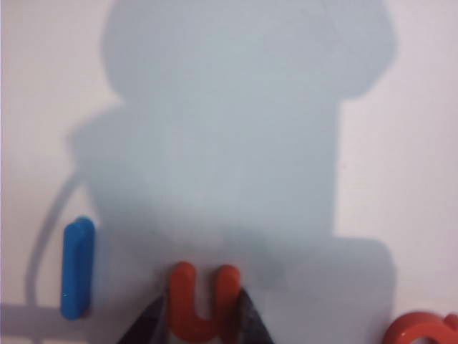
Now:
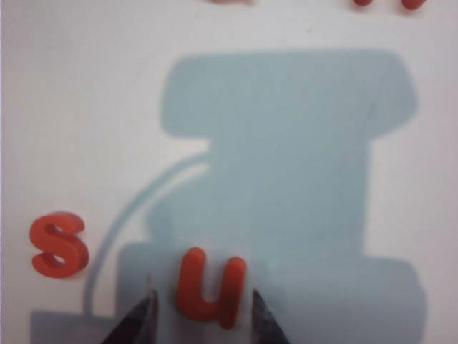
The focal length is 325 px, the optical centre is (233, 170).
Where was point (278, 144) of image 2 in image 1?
out of view
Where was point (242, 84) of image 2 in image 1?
out of view
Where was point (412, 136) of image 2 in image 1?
out of view
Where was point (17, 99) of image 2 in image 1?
out of view
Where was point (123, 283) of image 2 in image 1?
out of view
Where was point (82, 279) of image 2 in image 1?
out of view
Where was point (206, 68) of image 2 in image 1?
out of view
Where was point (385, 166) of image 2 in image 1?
out of view
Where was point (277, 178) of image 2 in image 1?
out of view
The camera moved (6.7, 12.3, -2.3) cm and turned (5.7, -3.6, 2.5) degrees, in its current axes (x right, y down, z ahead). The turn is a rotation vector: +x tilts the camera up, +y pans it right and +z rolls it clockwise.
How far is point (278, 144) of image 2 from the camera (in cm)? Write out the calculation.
In image 1: out of view, so can't triangulate
Estimated depth ≈ 10.8 cm
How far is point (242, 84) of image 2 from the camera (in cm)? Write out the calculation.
In image 1: out of view, so can't triangulate
Estimated depth ≈ 10.8 cm
